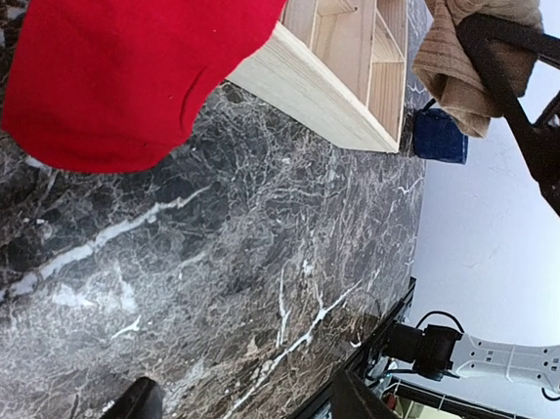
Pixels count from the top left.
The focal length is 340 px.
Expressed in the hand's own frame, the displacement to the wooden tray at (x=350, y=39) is 6.9 cm right, 11.0 cm up and 15.3 cm forward.
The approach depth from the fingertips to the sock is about 3.5 cm.
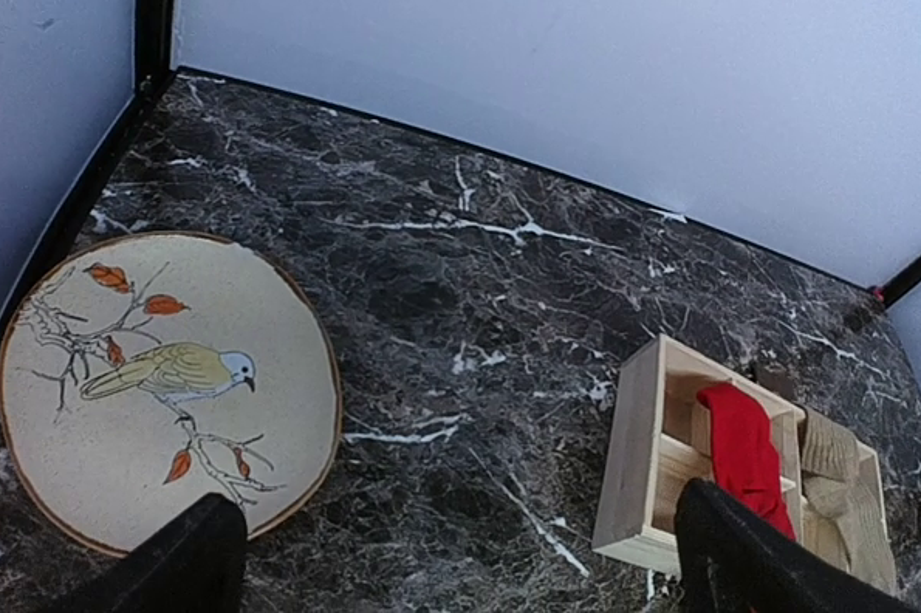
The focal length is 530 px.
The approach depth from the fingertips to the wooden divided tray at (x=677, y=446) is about 18.1 cm.
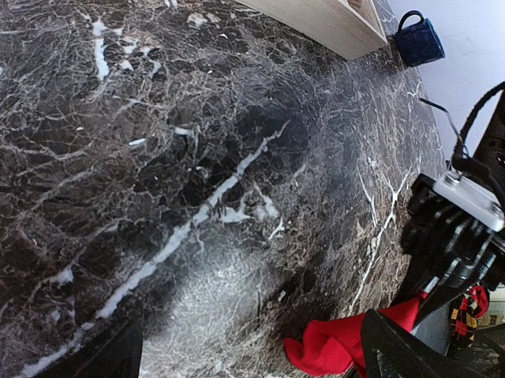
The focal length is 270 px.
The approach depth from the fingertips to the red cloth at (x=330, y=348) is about 3.0 cm.
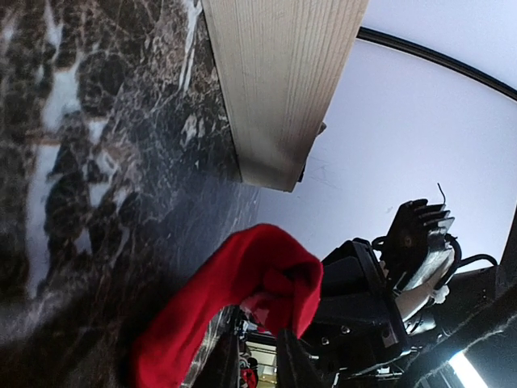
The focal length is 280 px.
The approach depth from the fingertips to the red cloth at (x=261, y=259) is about 3.8 cm.
